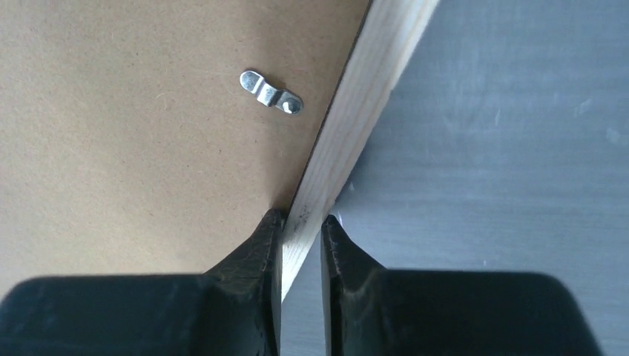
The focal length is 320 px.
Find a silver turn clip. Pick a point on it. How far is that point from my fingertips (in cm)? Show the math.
Where the fingertips would meet: pixel (304, 221), depth ≈ 14.9 cm
Silver turn clip: pixel (271, 92), depth ≈ 11.9 cm
Forward = object depth - fingertip depth = 11.9 - 14.9 = -3.0 cm
Right of the fingertips ≈ -1.1 cm
Down from the fingertips ≈ -5.1 cm
Distance = √(forward² + right² + down²) = √((-3.0)² + (-1.1)² + (-5.1)²) = 6.0 cm
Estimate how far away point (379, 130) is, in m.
0.124
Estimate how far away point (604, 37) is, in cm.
9.3
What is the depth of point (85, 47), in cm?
11.9
